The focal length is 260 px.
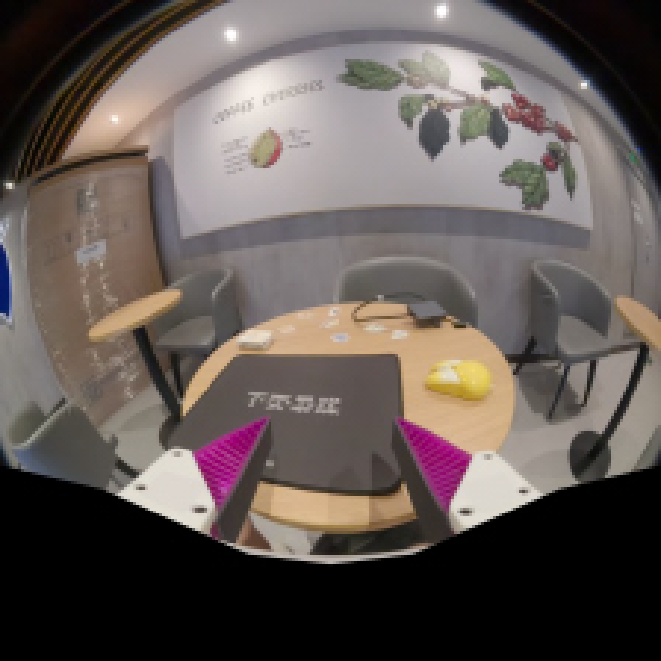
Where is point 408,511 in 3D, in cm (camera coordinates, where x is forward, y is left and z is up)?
(18.8, -7.2, -17.0)

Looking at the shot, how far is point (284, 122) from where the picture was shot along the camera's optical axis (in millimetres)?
1122

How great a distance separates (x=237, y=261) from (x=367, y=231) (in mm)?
910

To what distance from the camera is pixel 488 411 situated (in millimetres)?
282

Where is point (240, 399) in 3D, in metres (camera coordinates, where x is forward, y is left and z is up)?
(0.356, 0.133, -0.104)

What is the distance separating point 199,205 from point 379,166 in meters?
1.228

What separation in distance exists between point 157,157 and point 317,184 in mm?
1430

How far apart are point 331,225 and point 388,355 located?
121.2 centimetres

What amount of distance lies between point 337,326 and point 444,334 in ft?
0.748

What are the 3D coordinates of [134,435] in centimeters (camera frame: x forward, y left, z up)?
(125.3, 134.8, -72.4)

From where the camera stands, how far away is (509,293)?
4.532 feet

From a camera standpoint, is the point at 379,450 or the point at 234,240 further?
the point at 234,240

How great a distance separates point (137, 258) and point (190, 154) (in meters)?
0.882

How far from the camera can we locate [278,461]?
0.253 meters

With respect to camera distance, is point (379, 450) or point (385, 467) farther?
point (379, 450)

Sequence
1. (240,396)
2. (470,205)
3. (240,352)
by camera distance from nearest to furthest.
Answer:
(240,396) → (240,352) → (470,205)

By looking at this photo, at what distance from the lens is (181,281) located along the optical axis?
1657 mm

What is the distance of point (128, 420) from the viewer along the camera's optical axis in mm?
1375

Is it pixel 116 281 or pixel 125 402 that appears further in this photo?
pixel 125 402

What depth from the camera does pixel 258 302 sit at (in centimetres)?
181.2

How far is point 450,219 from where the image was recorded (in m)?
1.265

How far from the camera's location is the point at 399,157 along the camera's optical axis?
113.0 centimetres

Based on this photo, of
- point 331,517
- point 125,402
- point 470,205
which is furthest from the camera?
point 125,402
